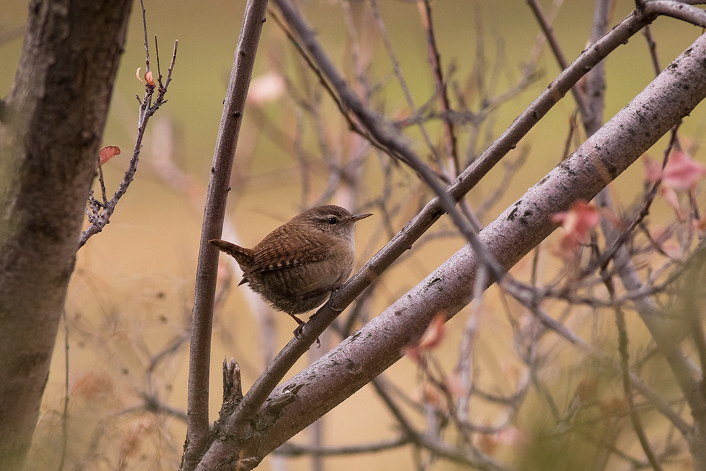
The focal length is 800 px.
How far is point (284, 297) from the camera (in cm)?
49.8
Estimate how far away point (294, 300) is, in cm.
49.5
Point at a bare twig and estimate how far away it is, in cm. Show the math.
Position in the image: (129, 173)
Edges: (79, 247), (175, 42)
Size in pixels = √((175 − 79)² + (247 − 42)²) = 226 px
True size ≈ 10.1 cm
Depth = focal length × true size / size in pixels = 800 × 10.1 / 226 = 35.8 cm
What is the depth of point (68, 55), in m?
0.273
